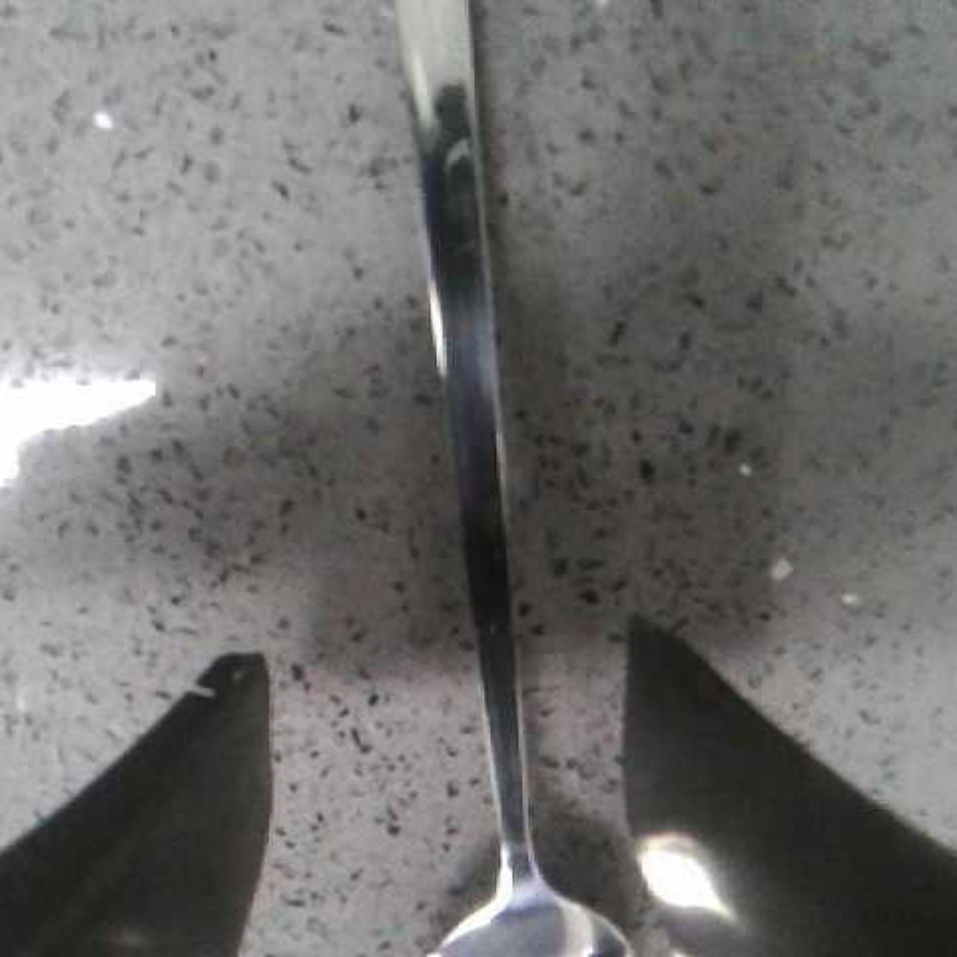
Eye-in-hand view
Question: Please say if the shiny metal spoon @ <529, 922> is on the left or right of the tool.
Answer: Right.

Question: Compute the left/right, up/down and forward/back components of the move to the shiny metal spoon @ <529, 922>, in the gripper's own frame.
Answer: Right: 1.2 cm, down: 5.5 cm and forward: 2.4 cm.

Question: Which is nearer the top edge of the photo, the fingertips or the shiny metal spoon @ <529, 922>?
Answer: The fingertips.

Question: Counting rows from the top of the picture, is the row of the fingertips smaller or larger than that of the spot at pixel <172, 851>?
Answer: Smaller.

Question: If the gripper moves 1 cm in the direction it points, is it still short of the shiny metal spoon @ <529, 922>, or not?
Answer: Yes.

